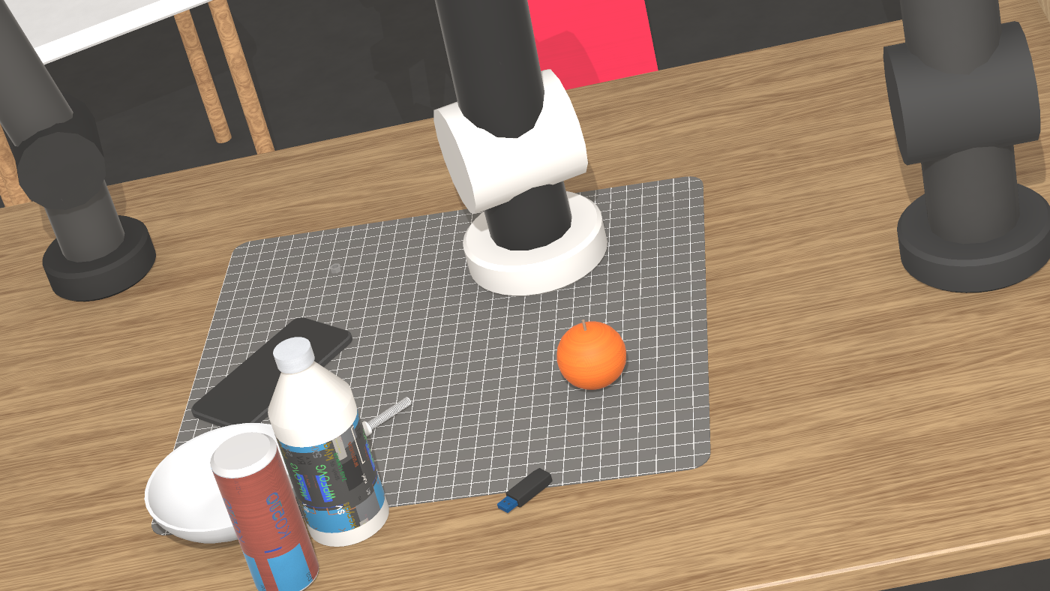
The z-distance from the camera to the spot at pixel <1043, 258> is 1.82 m.
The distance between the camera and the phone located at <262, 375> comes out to 1.93 m.
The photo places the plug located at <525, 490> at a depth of 1.72 m.
